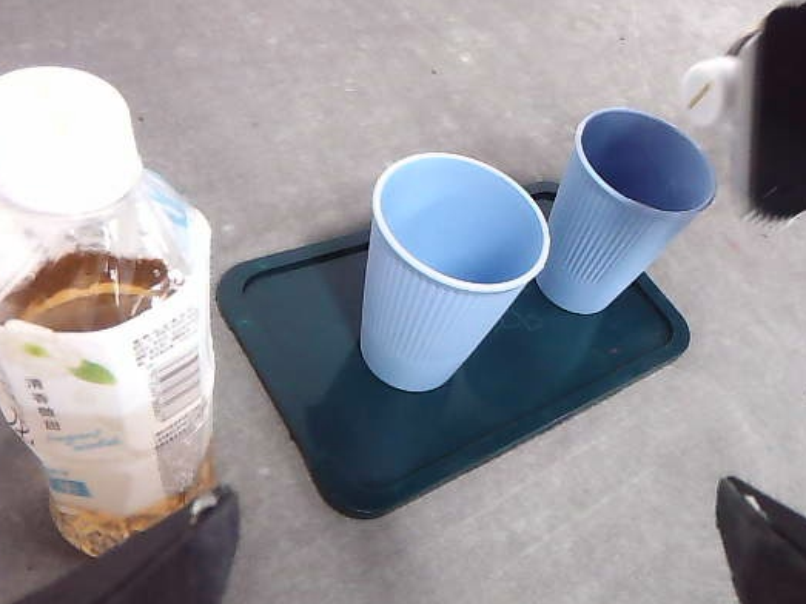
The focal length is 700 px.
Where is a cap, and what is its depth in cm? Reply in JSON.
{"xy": [53, 124], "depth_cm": 15.1}
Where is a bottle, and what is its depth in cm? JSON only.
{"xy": [93, 251], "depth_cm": 17.0}
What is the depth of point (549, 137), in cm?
55.5
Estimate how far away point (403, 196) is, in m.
0.333
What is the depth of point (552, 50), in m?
0.628
